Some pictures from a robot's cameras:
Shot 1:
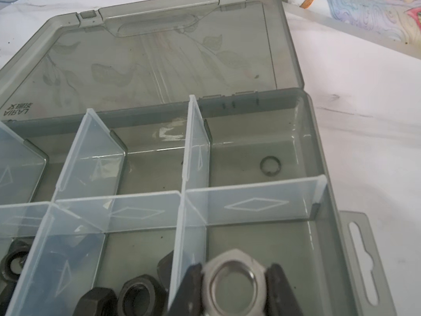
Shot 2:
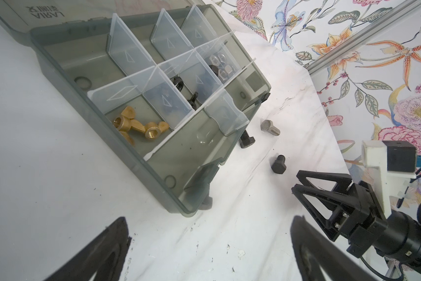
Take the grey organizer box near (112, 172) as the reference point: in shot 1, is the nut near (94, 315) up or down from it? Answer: down
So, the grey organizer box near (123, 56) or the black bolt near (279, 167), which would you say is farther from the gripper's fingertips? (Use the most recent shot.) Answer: the black bolt
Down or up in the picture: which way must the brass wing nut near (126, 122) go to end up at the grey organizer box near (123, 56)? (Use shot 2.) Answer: up
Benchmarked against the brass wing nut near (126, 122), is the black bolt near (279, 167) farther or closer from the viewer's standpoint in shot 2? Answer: farther
